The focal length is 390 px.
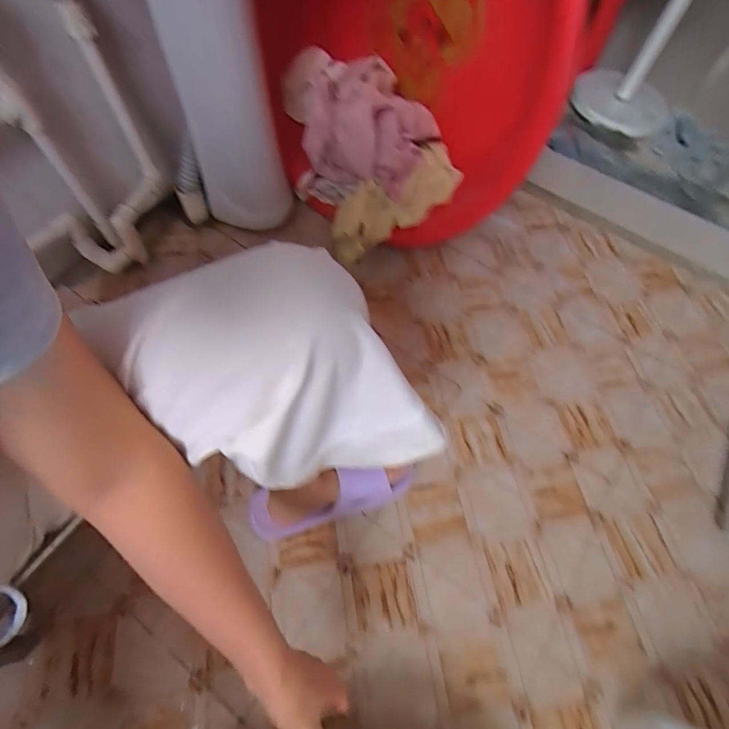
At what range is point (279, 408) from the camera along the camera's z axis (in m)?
0.28

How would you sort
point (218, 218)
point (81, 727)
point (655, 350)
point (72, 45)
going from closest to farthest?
point (81, 727) → point (72, 45) → point (655, 350) → point (218, 218)

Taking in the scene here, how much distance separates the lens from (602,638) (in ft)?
1.88

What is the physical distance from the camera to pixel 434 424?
396 millimetres

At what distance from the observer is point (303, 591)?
0.59 m

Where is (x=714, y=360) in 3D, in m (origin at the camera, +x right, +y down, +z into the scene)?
(0.700, -0.009, 0.790)

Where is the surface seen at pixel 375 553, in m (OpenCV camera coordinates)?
(0.017, 0.293, 0.612)

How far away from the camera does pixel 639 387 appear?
76.2 cm

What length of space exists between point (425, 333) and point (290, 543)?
45.6 cm

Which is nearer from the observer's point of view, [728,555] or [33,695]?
[33,695]

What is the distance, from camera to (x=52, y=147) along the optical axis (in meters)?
0.64

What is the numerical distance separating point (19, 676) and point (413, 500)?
23.00 inches

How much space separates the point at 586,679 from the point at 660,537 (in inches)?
9.97

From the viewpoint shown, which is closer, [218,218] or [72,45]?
[72,45]

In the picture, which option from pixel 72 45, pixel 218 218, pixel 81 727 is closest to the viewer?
pixel 81 727

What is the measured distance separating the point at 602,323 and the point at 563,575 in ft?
1.64

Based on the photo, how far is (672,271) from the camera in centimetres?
87.0

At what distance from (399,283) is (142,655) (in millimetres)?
759

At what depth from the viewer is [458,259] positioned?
85.4 centimetres

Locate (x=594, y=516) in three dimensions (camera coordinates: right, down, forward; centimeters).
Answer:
(38.3, 25.3, 65.7)

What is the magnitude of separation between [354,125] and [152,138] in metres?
0.38

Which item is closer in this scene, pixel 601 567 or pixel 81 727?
pixel 81 727

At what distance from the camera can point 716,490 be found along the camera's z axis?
662 millimetres
